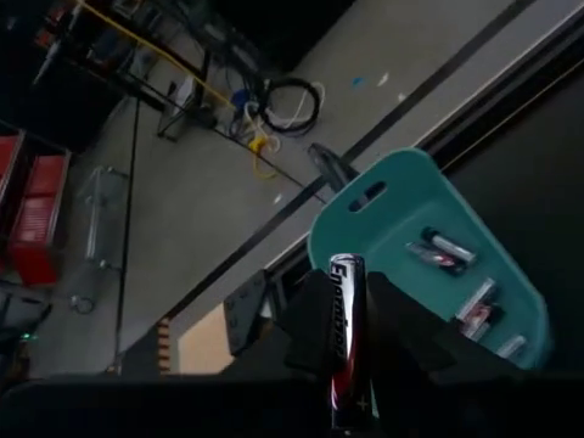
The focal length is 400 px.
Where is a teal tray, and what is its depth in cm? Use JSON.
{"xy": [419, 202], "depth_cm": 29.7}
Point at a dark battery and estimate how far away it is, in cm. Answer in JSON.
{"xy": [348, 394], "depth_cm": 8.7}
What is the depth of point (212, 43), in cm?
227.2
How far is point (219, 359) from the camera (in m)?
0.41
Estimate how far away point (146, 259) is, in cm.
255.6
